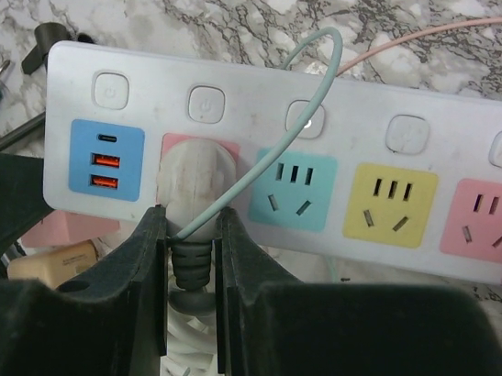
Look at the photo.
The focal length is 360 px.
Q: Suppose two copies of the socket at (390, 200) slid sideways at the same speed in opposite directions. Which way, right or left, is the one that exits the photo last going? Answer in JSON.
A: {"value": "left"}
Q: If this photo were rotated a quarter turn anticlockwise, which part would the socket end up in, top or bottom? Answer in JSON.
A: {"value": "top"}
